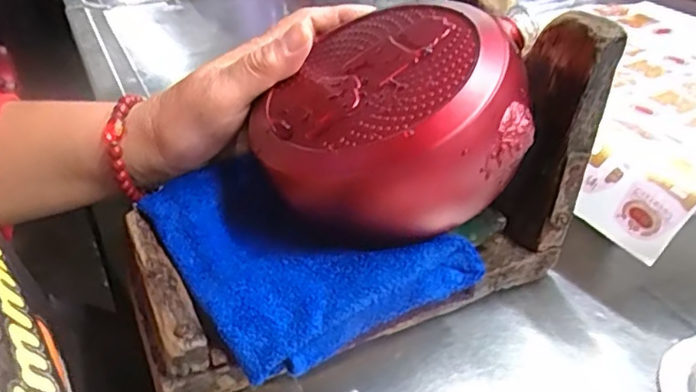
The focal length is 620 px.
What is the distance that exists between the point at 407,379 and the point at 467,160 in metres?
0.112

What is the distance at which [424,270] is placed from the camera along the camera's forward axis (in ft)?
0.922

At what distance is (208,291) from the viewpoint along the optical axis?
0.913 ft

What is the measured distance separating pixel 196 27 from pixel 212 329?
603 mm

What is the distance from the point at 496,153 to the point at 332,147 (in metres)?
0.071

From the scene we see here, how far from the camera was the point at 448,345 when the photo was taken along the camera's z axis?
31.3 centimetres

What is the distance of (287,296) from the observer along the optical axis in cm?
26.6

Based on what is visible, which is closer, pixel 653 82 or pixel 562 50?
pixel 562 50

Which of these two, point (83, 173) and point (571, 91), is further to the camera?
point (83, 173)

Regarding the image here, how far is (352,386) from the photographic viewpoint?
296 mm

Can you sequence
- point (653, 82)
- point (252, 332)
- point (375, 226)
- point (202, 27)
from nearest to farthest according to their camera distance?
1. point (252, 332)
2. point (375, 226)
3. point (653, 82)
4. point (202, 27)

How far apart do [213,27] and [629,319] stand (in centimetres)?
60.4

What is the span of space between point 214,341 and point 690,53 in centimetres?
42.7

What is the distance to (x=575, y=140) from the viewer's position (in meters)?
0.303

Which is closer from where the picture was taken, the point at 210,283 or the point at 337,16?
the point at 210,283

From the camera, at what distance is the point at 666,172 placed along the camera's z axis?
319 millimetres

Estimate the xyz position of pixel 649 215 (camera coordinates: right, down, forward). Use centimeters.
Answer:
(15.4, 1.0, 31.1)

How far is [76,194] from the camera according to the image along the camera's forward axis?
0.353 meters

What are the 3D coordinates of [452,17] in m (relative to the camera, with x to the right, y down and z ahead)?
(0.053, -0.089, 0.308)

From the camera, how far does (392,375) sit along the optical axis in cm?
30.0

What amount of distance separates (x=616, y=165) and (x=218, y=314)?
221 mm

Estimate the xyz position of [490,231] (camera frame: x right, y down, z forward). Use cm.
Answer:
(7.6, 1.9, 32.8)

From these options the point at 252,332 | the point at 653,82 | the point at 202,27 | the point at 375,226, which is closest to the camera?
the point at 252,332
